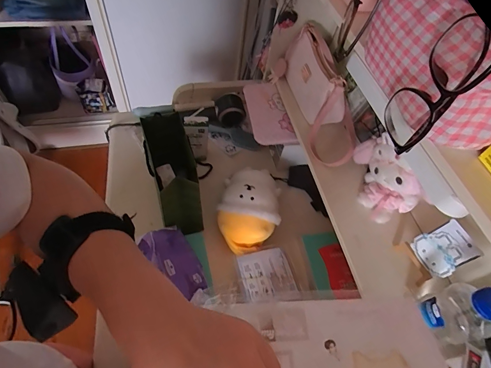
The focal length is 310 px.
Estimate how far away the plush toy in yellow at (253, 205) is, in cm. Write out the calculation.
Edge pixels: (249, 167), (249, 252)
Physical size ≈ 18.0 cm
Apparent size = 252 - 167 = 85 px
Distance = focal length * physical size / apparent size = 310 * 18.0 / 85 = 65.6 cm
